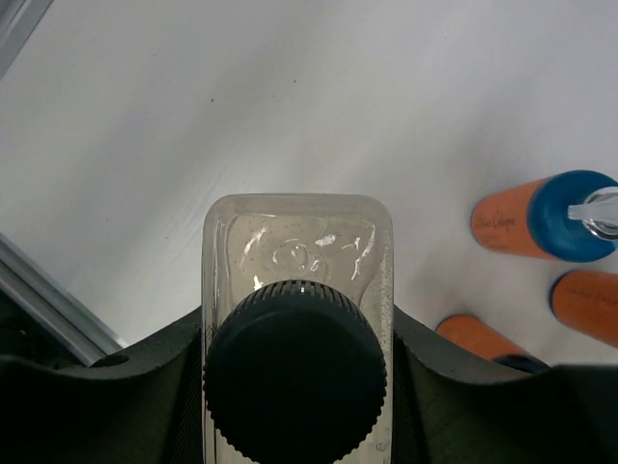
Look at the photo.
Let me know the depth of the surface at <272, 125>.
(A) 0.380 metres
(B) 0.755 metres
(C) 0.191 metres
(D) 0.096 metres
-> (A)
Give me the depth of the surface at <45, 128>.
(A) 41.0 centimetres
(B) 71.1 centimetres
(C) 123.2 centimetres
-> (A)
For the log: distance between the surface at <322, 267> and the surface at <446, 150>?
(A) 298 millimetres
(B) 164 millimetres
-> (A)
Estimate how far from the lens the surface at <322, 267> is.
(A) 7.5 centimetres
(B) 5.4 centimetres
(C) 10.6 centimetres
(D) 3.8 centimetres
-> (C)
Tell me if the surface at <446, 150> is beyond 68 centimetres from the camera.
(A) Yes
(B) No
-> (B)
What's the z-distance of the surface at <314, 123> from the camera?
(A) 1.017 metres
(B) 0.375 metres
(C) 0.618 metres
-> (B)
